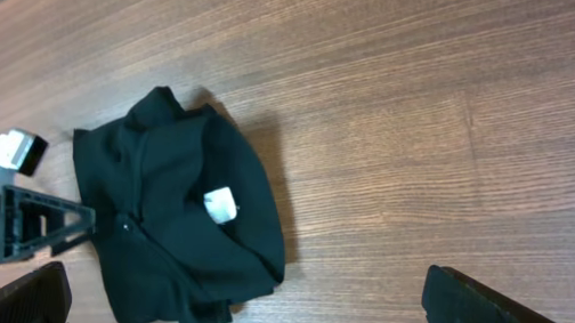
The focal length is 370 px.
hand lateral shift for the small white label ... left 3.3 cm
the small white label distance from lens ... 35.1 cm
remaining fingertip advance to the garment at 187,265 ... 19.4 cm
the garment at 187,265 side relative to gripper (left/right) ... left
